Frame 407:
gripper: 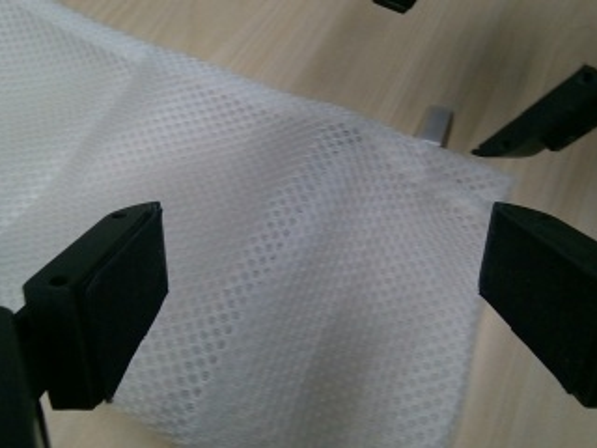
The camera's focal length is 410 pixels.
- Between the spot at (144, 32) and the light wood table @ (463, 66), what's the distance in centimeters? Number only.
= 17
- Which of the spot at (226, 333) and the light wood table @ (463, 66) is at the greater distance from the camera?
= light wood table @ (463, 66)
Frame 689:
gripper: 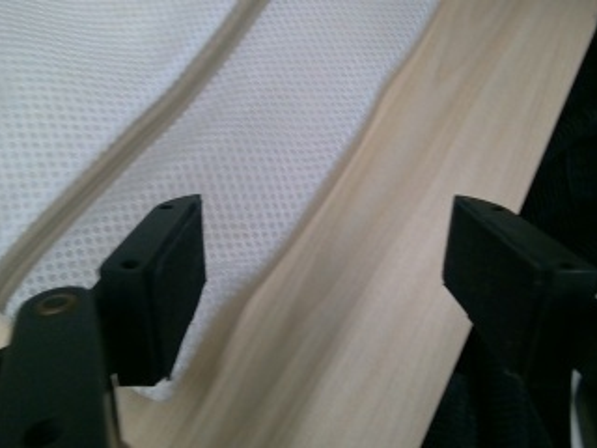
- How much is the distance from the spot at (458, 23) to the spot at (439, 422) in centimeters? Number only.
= 20
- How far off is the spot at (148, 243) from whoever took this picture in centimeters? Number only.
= 8
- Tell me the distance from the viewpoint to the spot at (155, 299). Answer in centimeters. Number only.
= 8
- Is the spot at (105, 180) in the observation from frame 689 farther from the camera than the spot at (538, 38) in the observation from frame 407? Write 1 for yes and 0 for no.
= 0
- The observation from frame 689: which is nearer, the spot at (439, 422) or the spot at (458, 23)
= spot at (439, 422)
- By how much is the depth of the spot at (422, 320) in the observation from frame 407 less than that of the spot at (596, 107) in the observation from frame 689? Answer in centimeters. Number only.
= 6
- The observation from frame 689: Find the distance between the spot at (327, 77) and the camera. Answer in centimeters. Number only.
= 20
